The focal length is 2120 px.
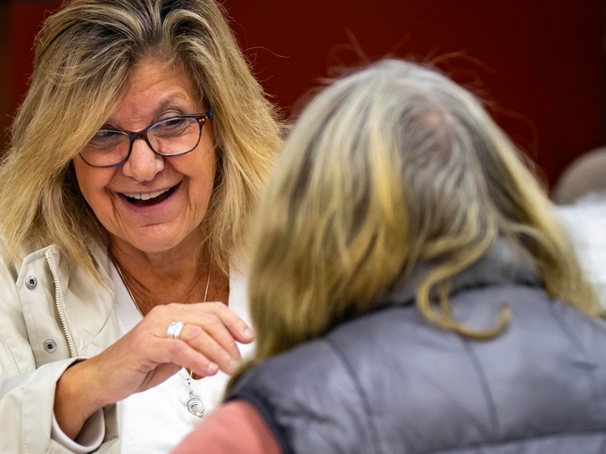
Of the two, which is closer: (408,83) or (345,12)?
(408,83)

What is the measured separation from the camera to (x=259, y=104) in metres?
3.73

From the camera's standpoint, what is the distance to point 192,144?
138 inches

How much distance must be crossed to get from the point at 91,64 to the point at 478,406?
5.37 feet

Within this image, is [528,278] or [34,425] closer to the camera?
[528,278]

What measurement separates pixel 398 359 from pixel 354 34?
35.7 feet

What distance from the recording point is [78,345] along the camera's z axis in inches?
132

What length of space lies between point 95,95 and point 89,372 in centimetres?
65

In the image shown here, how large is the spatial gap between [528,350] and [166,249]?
179 cm

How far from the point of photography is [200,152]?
3549 mm

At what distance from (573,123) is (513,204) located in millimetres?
11565

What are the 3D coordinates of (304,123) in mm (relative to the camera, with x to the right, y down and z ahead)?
(2, -97, 2001)

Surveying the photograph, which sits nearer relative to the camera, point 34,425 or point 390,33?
point 34,425

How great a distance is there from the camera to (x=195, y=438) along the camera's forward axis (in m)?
1.84

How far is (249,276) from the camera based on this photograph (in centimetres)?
204

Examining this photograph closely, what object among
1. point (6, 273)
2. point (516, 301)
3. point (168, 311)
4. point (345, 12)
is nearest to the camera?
point (516, 301)

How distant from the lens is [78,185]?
3668 mm

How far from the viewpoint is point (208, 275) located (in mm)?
3866

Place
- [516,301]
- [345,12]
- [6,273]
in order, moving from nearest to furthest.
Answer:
[516,301] < [6,273] < [345,12]

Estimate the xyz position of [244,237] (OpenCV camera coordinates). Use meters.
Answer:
(-0.10, 0.02, 3.76)

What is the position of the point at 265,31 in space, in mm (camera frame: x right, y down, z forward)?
(-219, -1144, 12435)

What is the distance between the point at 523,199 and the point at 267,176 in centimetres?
170

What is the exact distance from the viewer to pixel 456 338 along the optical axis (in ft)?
6.21
